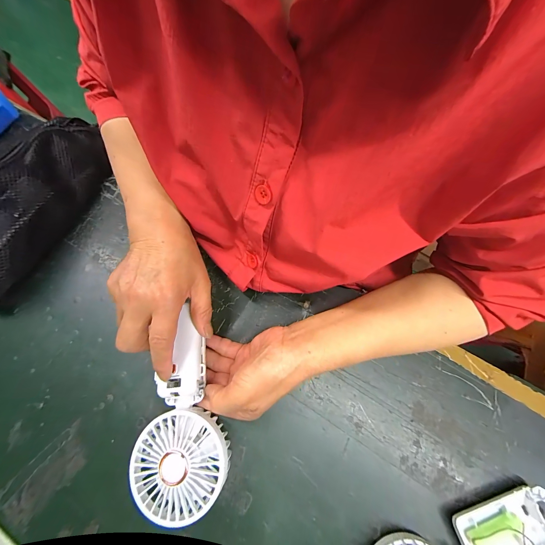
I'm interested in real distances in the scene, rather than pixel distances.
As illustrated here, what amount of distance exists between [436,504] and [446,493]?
1.5cm

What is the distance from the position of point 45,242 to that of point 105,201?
9.5cm

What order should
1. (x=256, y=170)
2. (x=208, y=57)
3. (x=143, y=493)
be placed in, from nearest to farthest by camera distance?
(x=208, y=57) → (x=256, y=170) → (x=143, y=493)

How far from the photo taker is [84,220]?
0.38m

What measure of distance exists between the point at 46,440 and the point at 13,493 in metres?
0.05

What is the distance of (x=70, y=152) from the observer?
35.7cm

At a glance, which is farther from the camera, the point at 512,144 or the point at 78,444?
the point at 78,444

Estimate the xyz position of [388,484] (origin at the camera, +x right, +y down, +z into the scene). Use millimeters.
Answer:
(116, 213, 263)

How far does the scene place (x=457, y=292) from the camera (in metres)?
0.23

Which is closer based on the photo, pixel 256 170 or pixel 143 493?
pixel 256 170

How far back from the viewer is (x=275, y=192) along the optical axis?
20.0cm

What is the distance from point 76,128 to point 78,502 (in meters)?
0.46

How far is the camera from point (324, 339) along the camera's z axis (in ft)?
0.77

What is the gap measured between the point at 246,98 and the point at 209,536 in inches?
14.60

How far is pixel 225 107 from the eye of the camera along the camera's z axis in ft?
0.57

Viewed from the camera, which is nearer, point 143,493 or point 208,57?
point 208,57

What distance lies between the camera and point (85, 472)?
268 millimetres

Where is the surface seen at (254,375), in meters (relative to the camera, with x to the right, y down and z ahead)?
(-0.015, 0.088, 0.223)

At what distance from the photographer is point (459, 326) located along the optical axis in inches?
8.91

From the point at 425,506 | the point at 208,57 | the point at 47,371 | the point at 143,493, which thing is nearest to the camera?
the point at 208,57

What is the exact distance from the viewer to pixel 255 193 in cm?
20.9

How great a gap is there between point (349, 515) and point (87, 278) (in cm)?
40.3

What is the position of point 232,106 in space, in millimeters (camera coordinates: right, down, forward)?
(-26, -109, 173)
